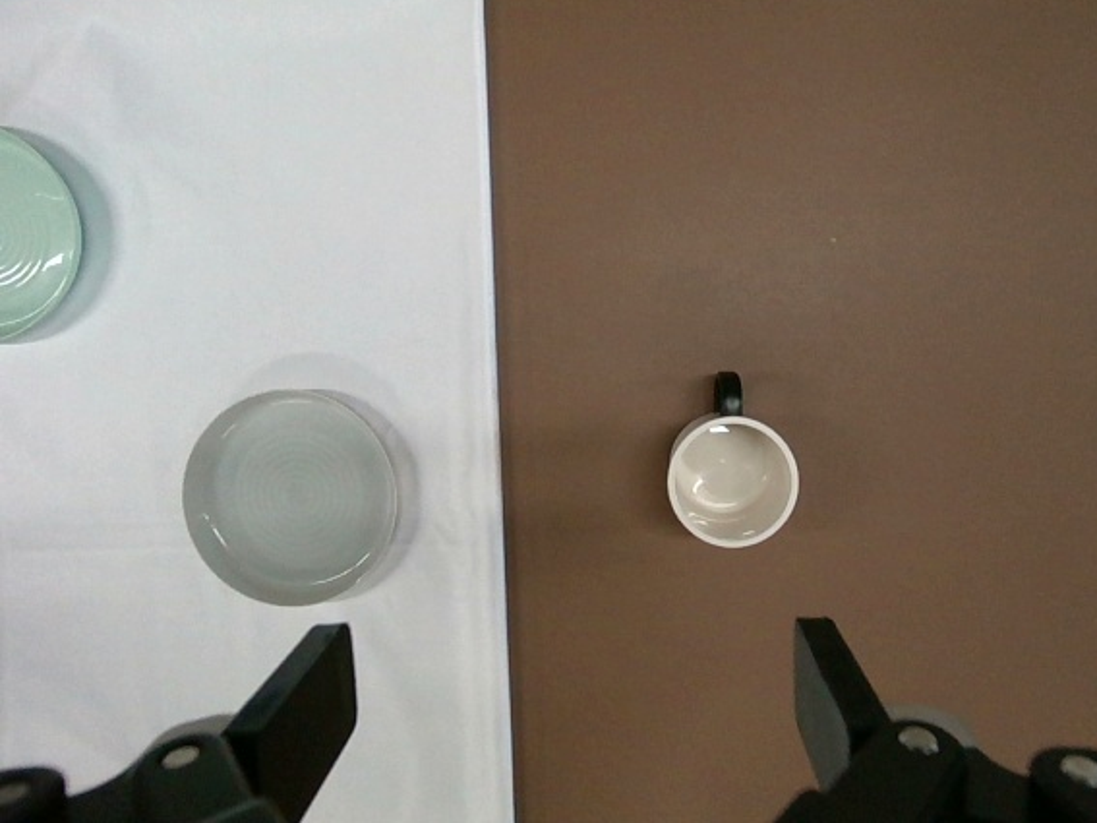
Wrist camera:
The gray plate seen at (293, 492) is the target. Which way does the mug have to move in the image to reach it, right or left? left
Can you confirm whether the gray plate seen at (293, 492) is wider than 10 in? nope
